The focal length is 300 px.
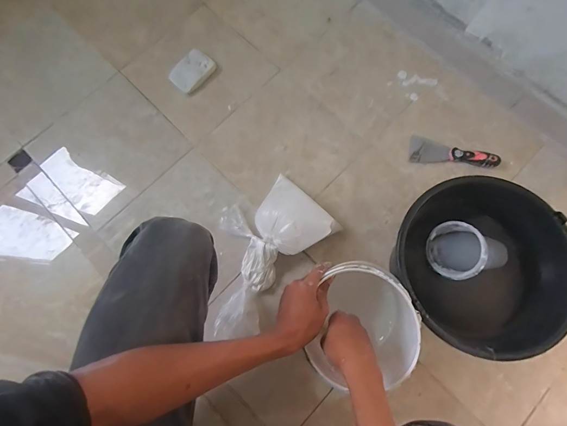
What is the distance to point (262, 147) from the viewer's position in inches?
28.36

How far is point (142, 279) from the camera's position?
1.208 ft

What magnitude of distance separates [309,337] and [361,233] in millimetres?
311

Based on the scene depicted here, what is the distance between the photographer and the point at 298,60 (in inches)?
30.06

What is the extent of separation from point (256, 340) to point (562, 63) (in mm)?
793

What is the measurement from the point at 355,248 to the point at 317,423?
353mm

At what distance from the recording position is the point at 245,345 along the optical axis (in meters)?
0.388

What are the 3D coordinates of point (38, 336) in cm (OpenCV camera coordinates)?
(-50.0, 25.2, 62.2)

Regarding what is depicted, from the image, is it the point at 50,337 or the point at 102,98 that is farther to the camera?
the point at 102,98

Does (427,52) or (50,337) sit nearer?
(50,337)

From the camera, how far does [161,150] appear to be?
0.720 m

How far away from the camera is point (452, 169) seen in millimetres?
698

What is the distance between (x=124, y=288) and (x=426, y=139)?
0.688 meters

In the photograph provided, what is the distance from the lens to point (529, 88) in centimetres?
68.2

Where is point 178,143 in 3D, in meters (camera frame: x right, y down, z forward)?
(-0.248, -0.163, 0.719)

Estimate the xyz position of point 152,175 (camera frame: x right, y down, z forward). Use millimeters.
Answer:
(-303, -88, 707)

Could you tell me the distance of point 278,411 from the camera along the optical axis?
60.5 centimetres

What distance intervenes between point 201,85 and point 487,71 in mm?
684

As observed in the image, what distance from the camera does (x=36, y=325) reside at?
0.624 meters

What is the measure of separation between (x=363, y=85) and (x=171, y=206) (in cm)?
54.3
